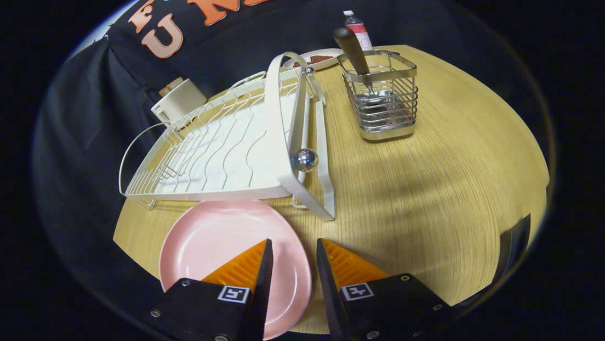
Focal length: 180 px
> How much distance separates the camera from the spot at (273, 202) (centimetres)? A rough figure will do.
Approximately 21 cm.
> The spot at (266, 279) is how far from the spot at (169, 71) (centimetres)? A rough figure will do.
Roughly 109 cm.
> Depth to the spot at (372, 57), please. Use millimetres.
It's roughly 389 mm from the lens.
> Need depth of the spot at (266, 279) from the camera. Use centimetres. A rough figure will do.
Close to 9 cm.
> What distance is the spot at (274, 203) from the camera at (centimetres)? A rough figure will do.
Roughly 20 cm.
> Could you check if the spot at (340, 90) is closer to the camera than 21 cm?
No.
